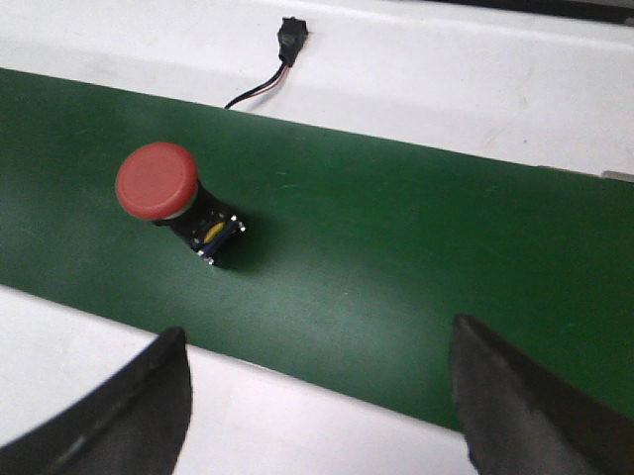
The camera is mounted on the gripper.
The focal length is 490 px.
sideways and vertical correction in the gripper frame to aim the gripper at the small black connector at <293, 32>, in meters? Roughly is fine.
It's 0.02 meters to the left and 0.08 meters up.
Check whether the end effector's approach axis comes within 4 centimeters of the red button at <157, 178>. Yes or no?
no
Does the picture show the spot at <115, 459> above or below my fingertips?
In the picture, the spot at <115, 459> is below the fingertips.
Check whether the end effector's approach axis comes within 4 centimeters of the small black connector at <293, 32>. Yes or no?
no
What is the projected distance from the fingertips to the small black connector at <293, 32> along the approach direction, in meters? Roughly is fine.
0.34 meters ahead.
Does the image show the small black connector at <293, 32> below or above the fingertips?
The small black connector at <293, 32> appears above the fingertips in the image.
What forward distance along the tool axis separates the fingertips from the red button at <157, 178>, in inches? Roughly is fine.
I'd say 4 inches.
